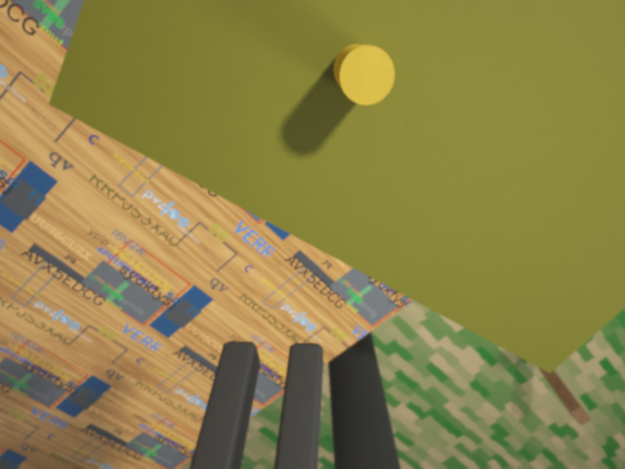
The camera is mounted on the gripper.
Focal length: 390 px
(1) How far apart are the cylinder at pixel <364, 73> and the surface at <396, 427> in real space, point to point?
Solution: 76.5 in
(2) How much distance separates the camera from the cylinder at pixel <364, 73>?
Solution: 8.7 in
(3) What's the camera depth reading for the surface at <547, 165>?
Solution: 12.1 in
